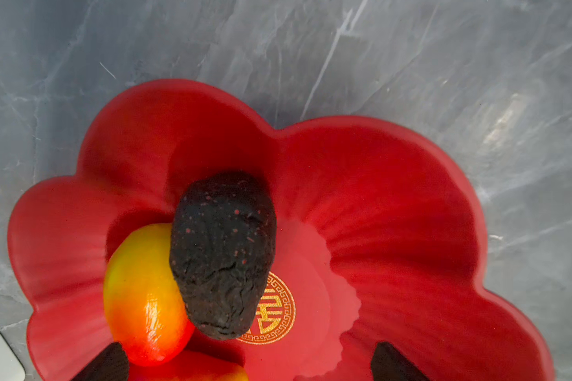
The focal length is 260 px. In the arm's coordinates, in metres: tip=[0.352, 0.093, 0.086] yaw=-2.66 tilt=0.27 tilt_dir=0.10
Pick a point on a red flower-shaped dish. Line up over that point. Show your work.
Red flower-shaped dish: at (394, 221)
Where the gripper would land: (267, 292)
Offset right in the image ≈ 0.051 m
Offset up in the image ≈ 0.035 m
Image right, in the arm's axes = (cos(yaw), sin(yaw)) = (cos(-2.66), sin(-2.66)) = (-0.886, -0.463)
Image up, in the arm's axes = (-sin(yaw), cos(yaw)) = (0.463, -0.886)
Move = offset right × image right + offset up × image up = 0.051 × (-0.886, -0.463) + 0.035 × (0.463, -0.886) = (-0.029, -0.055) m
Target = tip + move = (0.352, 0.093) + (-0.029, -0.055) = (0.323, 0.038) m
Length of the move = √((-0.029)² + (-0.055)²) = 0.062 m
Lined up to begin with (within 0.02 m)? 0.062 ≥ 0.02, so no
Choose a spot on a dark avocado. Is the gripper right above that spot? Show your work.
Dark avocado: at (223, 254)
Where the gripper would land: (267, 292)
Offset right in the image ≈ -0.016 m
Offset up in the image ≈ 0.026 m
Image right, in the arm's axes = (cos(yaw), sin(yaw)) = (cos(-2.66), sin(-2.66)) = (-0.886, -0.463)
Image up, in the arm's axes = (-sin(yaw), cos(yaw)) = (0.463, -0.886)
Move = offset right × image right + offset up × image up = -0.016 × (-0.886, -0.463) + 0.026 × (0.463, -0.886) = (0.026, -0.016) m
Target = tip + move = (0.352, 0.093) + (0.026, -0.016) = (0.378, 0.077) m
Length of the move = √(0.026² + (-0.016)²) = 0.031 m
Lined up (within 0.02 m)? 0.031 ≥ 0.02, so no
